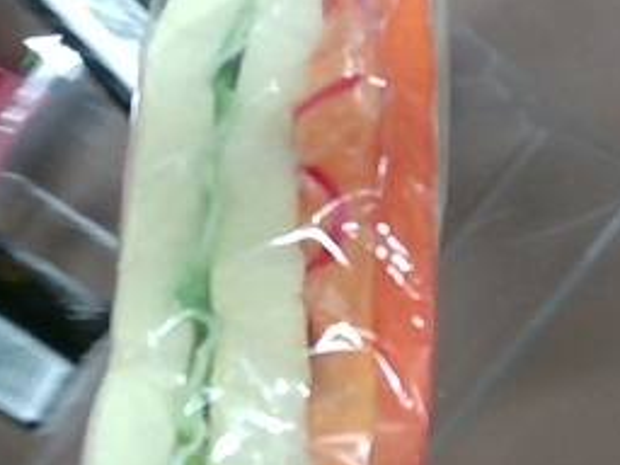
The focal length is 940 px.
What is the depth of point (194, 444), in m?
0.102
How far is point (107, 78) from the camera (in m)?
0.237
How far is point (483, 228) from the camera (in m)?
0.376
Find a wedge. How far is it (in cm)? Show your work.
Position in the image: (262, 333)
Opposite edges: (117, 301), (434, 349)
Apparent size = √((434 - 117)² + (349 - 301)²) = 321 px
True size ≈ 3.8 cm
Depth = focal length × true size / apparent size = 940 × 3.8 / 321 = 11.1 cm
